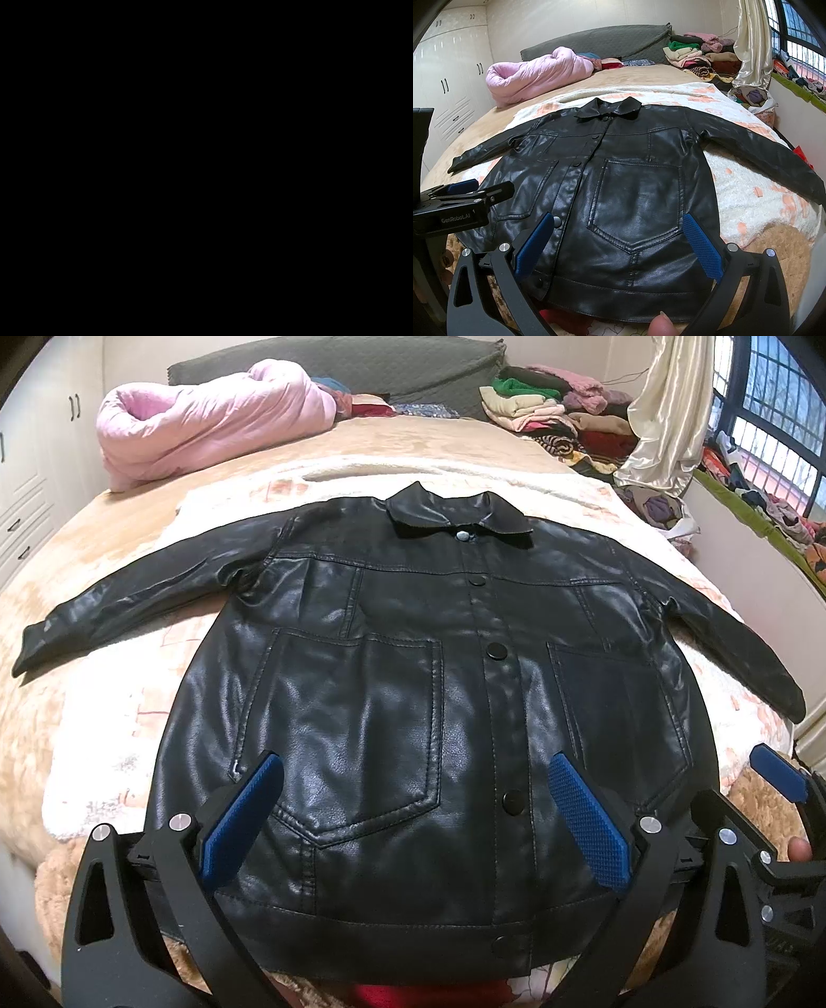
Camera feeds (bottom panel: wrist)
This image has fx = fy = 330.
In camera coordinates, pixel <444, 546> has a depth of 35.6cm.
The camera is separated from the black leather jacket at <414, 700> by 21.1cm.
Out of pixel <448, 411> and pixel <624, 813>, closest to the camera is pixel <624, 813>.
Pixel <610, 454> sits 129.3cm from the camera.
